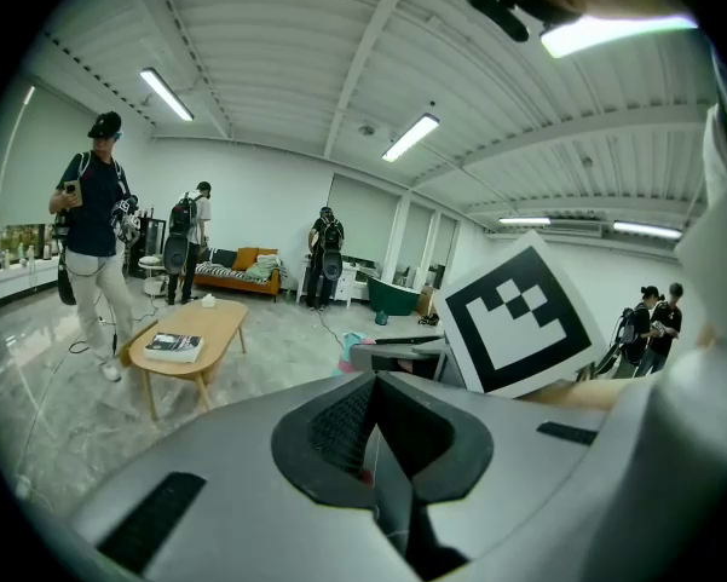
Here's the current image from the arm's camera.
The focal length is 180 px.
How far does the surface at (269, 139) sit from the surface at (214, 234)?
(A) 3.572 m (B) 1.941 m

B

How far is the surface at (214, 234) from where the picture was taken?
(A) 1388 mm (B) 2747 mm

B

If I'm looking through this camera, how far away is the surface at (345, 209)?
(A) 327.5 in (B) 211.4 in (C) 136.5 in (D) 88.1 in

C

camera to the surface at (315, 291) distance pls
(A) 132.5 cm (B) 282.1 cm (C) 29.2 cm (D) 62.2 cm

B

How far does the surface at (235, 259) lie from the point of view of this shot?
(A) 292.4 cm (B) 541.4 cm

A

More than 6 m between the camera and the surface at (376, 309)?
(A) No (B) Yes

A

